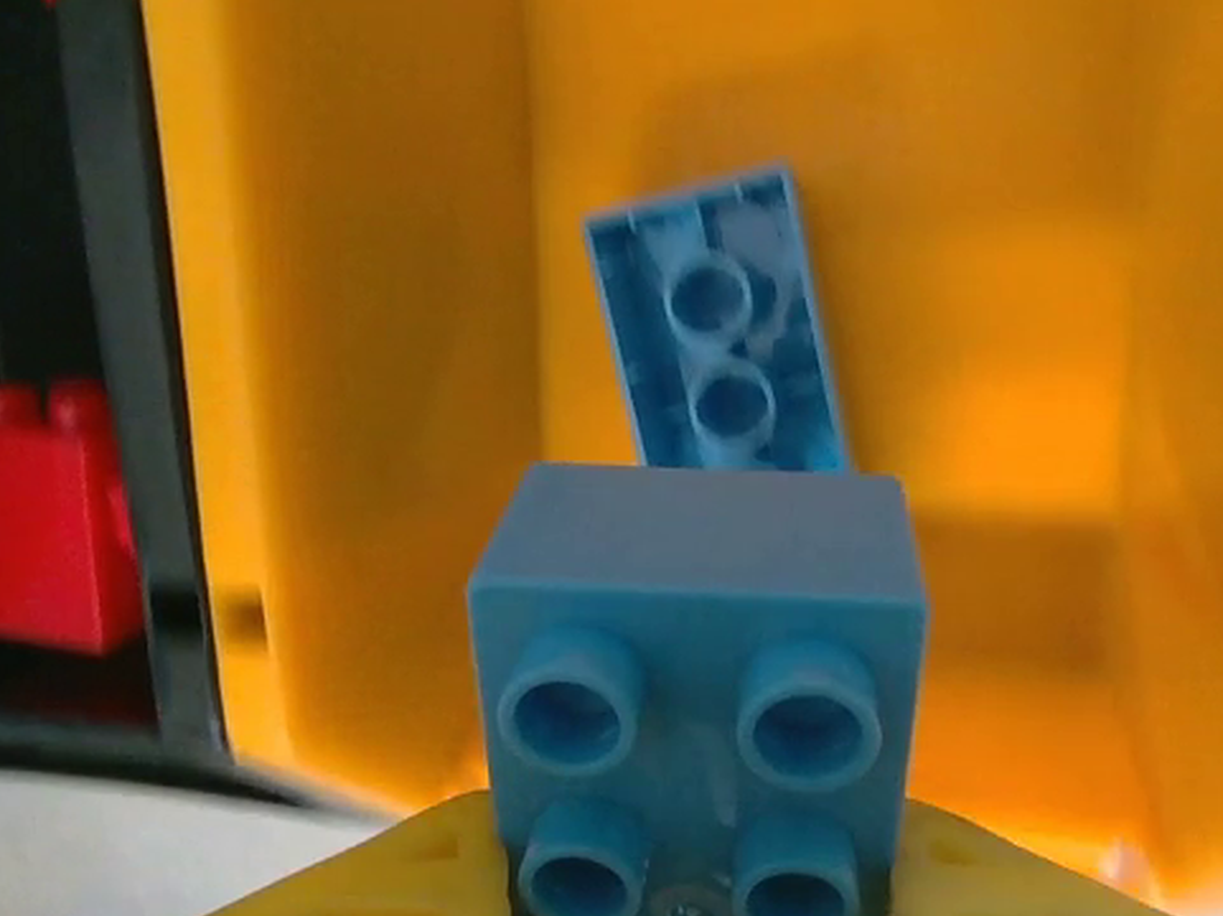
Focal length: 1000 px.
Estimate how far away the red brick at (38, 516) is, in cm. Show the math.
True size ≈ 4.8 cm
Edges: (21, 385), (55, 647)
Size in pixels = √((55 − 21)² + (647 − 385)²) = 264 px
Distance from the camera = focal length × true size / size in pixels = 1000 × 4.8 / 264 = 18.2 cm
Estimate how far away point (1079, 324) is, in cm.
15.6
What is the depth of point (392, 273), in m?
0.13
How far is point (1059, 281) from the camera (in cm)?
15.5
